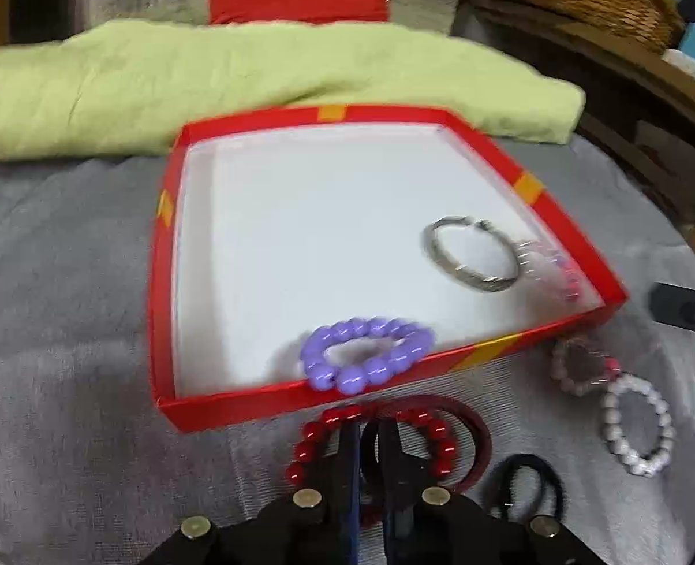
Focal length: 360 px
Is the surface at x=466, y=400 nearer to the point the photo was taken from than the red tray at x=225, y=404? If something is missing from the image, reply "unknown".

No.

